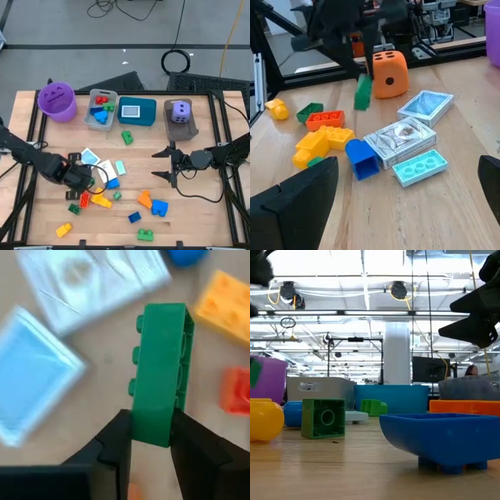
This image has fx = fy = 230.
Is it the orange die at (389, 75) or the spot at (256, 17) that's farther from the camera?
That's the spot at (256, 17).
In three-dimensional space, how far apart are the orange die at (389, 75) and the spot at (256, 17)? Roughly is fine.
Roughly 0.35 m in a straight line.
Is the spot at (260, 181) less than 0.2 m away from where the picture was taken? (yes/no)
no
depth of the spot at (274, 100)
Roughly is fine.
Roughly 0.50 m from the viewpoint.
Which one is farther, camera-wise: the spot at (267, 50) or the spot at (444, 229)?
The spot at (267, 50), it's more distant.
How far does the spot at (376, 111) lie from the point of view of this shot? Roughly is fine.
It's 0.44 m away.
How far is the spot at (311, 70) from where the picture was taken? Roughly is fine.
The depth is 0.67 m.
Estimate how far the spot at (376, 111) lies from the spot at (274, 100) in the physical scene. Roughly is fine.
That's roughly 0.23 m.
